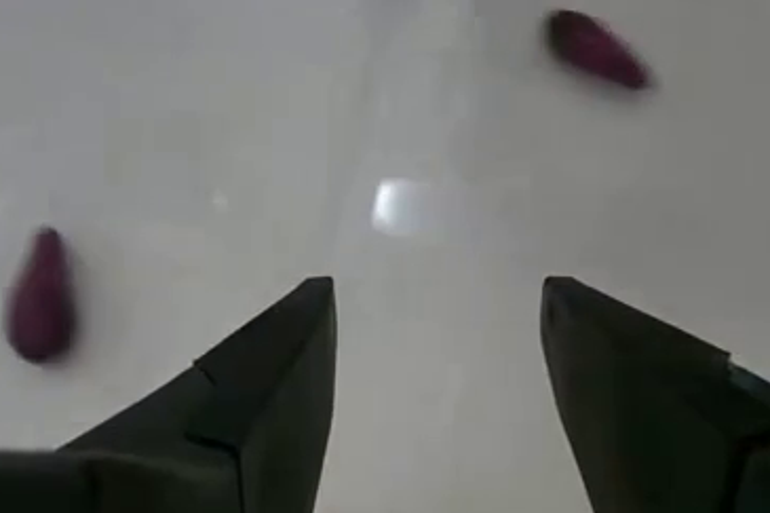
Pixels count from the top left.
Check the length of the dark purple eggplant at (43, 313).
A: 8.3 inches B: 2.2 inches C: 16.4 inches D: 4.2 inches
B
gripper aperture needed for the dark purple eggplant at (43, 313)?
0.9 inches
Give me the range from the camera to the dark purple eggplant at (43, 313).
A: 15.6 inches B: 7.0 inches C: 10.5 inches D: 23.2 inches
C
